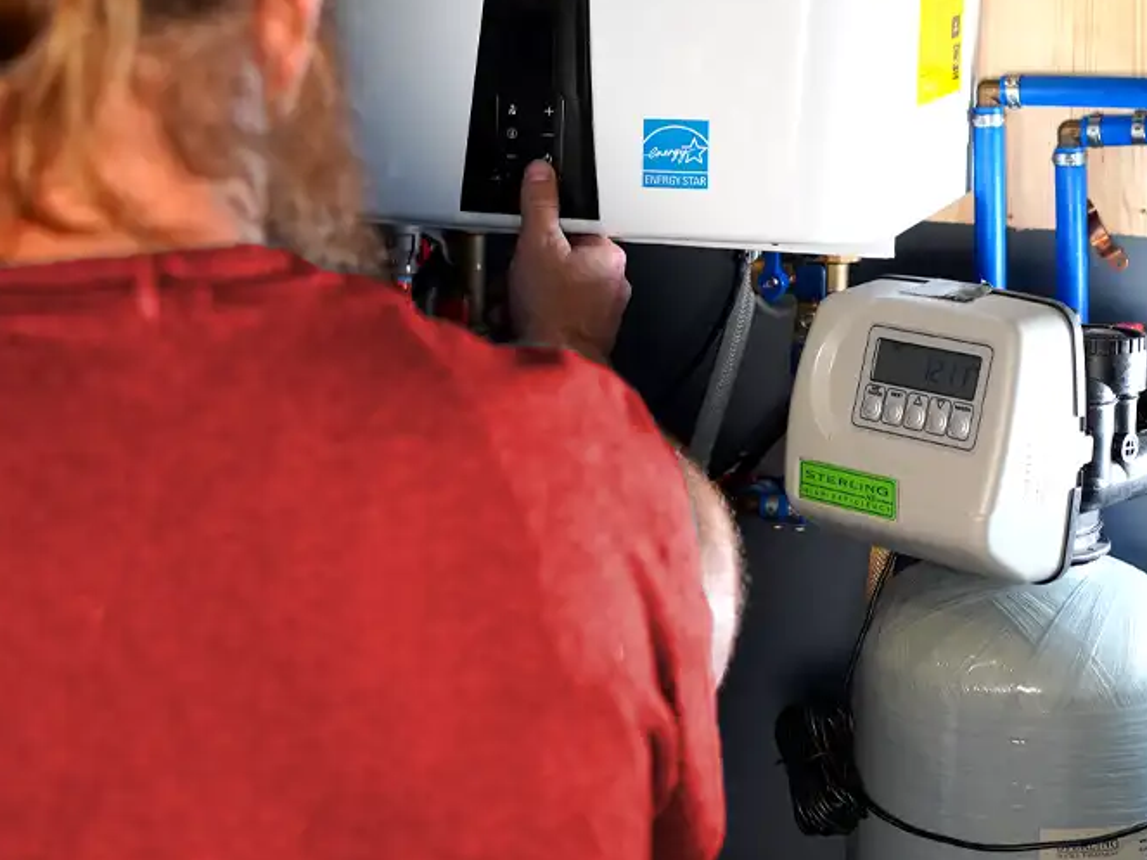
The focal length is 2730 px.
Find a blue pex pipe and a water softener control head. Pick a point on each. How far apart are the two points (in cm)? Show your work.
Blue pex pipe: pixel (1071, 229), depth ≈ 194.1 cm
Water softener control head: pixel (941, 426), depth ≈ 171.6 cm
Difference in the image plane ≈ 17.7 cm
Depth difference = 194.1 − 171.6 = 22.5 cm
Straight-line distance = √(difference in the image plane² + depth difference²) = √(17.7² + 22.5²) = 28.6 cm
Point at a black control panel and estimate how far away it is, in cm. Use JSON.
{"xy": [533, 77], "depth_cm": 177.8}
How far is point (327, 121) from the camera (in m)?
1.372
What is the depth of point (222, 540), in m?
1.202
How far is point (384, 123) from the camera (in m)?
1.823
